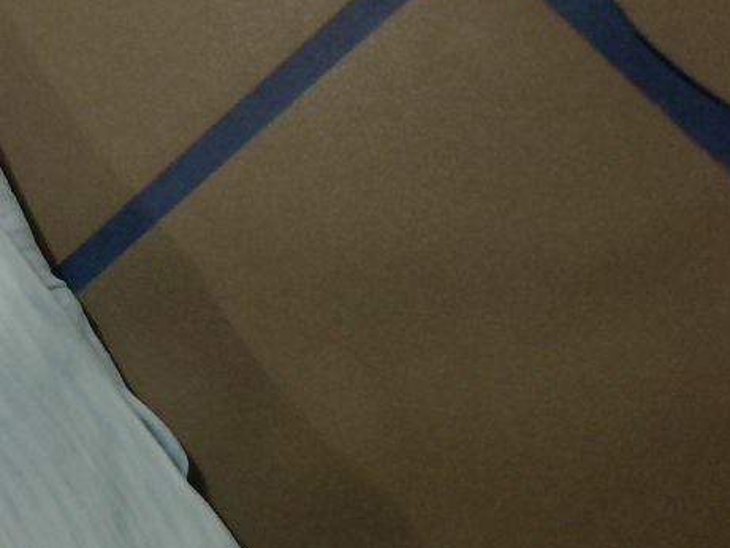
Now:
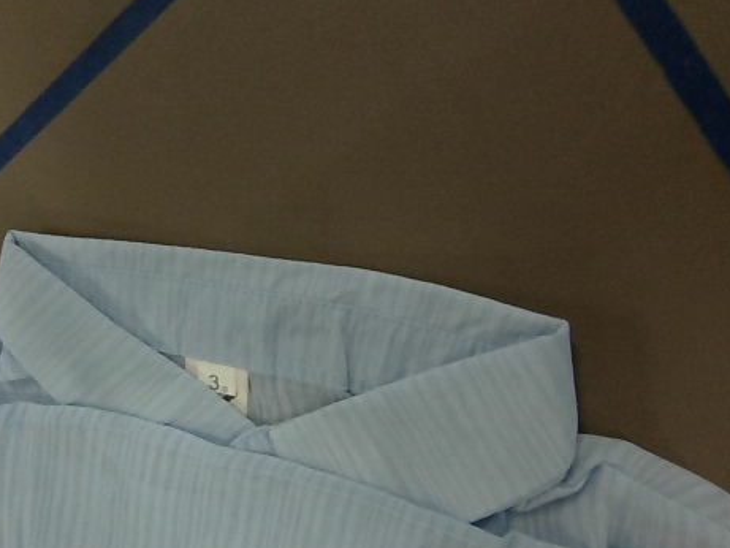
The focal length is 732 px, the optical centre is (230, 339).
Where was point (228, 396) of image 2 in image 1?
out of view
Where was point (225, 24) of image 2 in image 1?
[208, 259]
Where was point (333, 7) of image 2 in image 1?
[353, 235]
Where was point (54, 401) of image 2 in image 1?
out of view
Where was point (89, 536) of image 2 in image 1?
out of view
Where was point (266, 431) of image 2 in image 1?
out of view
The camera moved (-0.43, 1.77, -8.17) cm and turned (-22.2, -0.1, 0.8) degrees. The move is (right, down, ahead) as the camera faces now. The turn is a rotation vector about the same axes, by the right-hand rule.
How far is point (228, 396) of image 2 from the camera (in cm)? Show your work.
Same point in image 1: out of view, so can't triangulate
Depth ≈ 27.1 cm
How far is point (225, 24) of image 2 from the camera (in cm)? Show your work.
Same point in image 1: (208, 259)
Lens distortion: small
Without the rotation = (208, 259) rotated by (22.2, 0.1, -0.8) degrees = (203, -57)
Shift in y = -57 − 24 = -81 px
Pixels from centre = -57 − 339 = -396 px
Depth = (focal length × move down − pixels from centre × move ahead) ÷ shift = (732 × 1.77 − (-396) × (-8.17)) ÷ (-81) = (1295.64 − 3235.32) ÷ (-81) = -1939.68 ÷ (-81) = 23.9 cm
